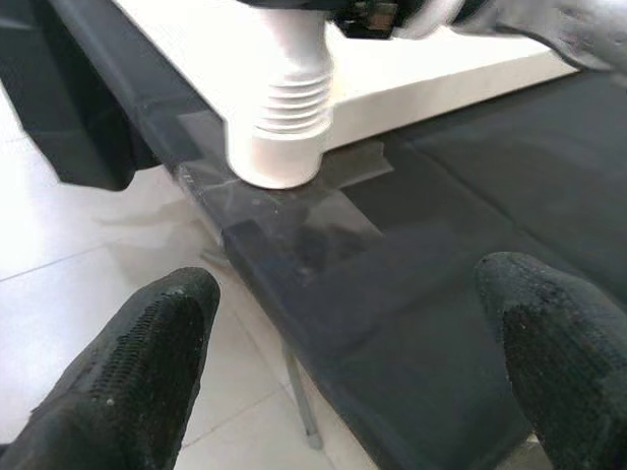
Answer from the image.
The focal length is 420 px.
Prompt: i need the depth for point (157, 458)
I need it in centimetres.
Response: 6.8

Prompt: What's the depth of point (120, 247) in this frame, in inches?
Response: 38.6

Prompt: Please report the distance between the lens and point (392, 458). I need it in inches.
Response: 6.4

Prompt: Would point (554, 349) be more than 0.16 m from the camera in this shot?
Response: No.

